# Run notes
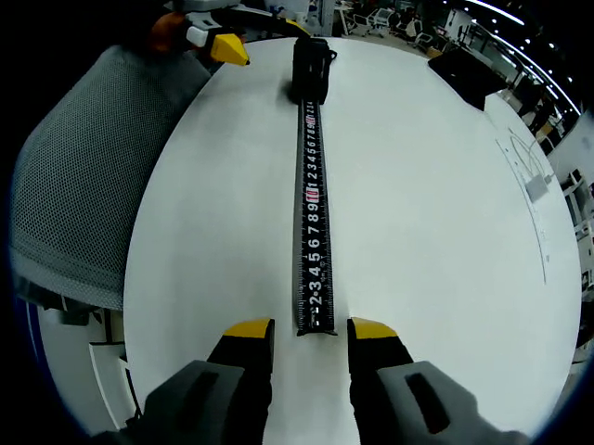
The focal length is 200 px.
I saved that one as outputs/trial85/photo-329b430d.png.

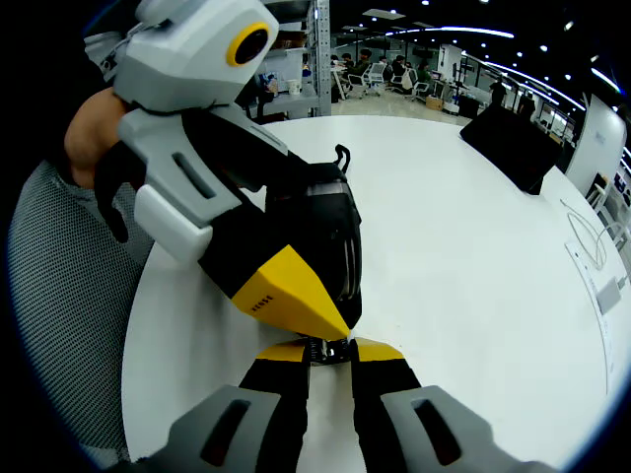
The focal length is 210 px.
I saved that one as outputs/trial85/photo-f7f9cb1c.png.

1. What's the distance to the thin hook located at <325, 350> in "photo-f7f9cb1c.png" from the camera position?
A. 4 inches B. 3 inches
A
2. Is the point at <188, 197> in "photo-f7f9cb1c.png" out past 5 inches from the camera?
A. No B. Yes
A
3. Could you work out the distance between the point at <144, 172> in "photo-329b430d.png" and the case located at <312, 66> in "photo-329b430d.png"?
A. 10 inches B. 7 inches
A
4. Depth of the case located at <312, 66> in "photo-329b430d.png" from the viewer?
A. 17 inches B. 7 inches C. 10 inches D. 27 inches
B
